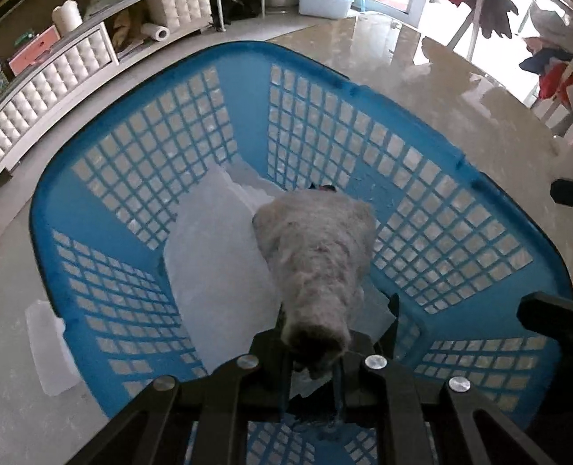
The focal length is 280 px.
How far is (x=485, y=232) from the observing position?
0.112 metres

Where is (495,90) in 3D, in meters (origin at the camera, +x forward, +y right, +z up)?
(0.354, 0.388, 0.277)

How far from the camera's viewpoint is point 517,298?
104 mm

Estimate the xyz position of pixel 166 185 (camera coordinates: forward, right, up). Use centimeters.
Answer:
(18.9, -9.0, 3.5)

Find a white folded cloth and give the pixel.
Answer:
[50, 345]

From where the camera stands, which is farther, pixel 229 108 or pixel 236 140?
pixel 236 140

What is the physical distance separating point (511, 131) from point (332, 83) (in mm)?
387

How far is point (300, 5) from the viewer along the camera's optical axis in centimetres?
122.2

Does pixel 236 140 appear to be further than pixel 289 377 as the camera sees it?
Yes

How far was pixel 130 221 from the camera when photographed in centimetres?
17.9

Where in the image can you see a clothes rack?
(479, 10)

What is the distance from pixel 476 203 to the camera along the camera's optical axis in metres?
0.108

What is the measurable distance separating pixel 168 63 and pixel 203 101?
51.34 inches

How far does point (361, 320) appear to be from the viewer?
0.406 feet

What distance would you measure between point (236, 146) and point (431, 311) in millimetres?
204

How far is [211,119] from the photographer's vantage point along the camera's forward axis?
0.182 meters

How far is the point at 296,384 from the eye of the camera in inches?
4.57

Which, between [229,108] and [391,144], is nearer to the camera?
[391,144]

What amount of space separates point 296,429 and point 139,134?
22.1cm

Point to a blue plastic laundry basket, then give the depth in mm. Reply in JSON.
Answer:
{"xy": [128, 189], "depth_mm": 163}
